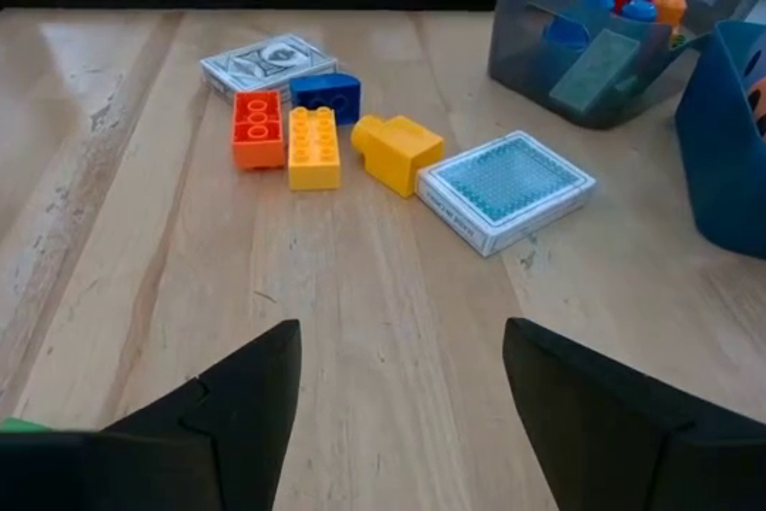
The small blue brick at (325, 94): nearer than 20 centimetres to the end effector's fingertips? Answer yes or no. No
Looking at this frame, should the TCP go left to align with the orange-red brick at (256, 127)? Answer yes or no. Yes
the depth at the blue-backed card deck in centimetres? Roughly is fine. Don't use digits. Twenty-seven centimetres
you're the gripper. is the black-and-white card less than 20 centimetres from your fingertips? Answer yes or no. No
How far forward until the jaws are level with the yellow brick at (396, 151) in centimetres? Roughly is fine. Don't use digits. Nineteen centimetres
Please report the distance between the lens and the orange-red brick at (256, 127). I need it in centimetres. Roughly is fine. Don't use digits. Thirty centimetres
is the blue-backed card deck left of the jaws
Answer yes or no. No
